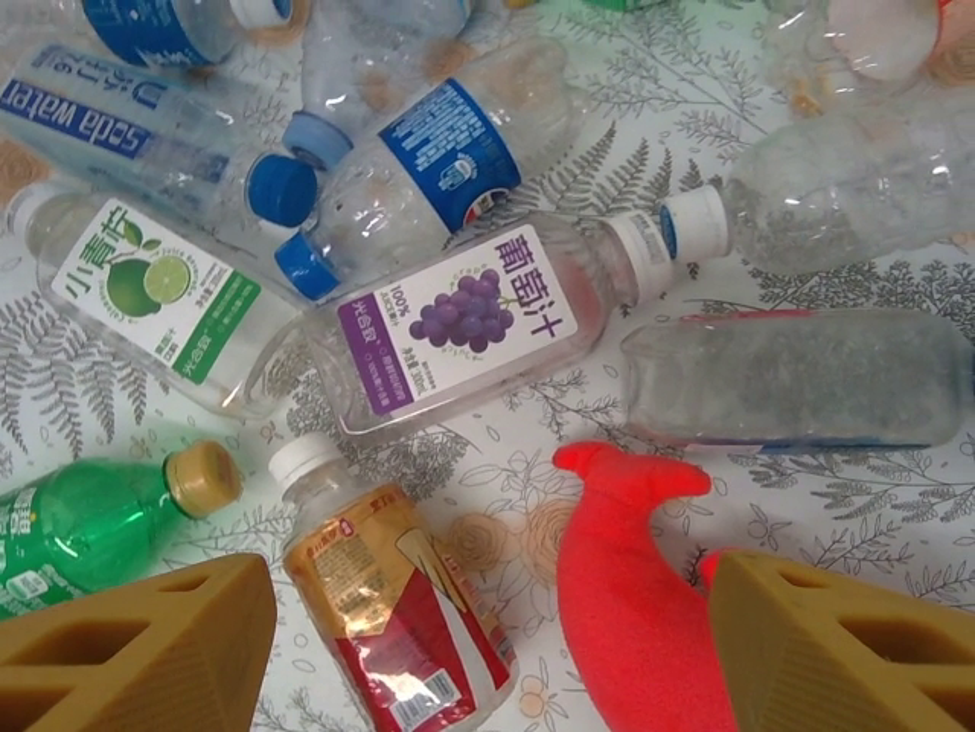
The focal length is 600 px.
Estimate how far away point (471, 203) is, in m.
0.267
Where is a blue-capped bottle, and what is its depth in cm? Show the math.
Position in the image: (495, 125)
Endpoints: (287, 277), (565, 78)
Size in pixels = sqrt((565 - 287)^2 + (277 - 78)^2) = 342 px
Actual size: about 15.2 cm
Depth = focal length * actual size / size in pixels = 600 * 15.2 / 342 = 26.7 cm
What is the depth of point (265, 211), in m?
0.280
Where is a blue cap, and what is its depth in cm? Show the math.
Position in the image: (313, 138)
Endpoints: (308, 160), (327, 122)
Size in pixels = sqrt((327 - 308)^2 + (160 - 122)^2) = 42 px
Actual size: about 2.0 cm
Depth = focal length * actual size / size in pixels = 600 * 2.0 / 42 = 28.6 cm
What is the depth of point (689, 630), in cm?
21.4
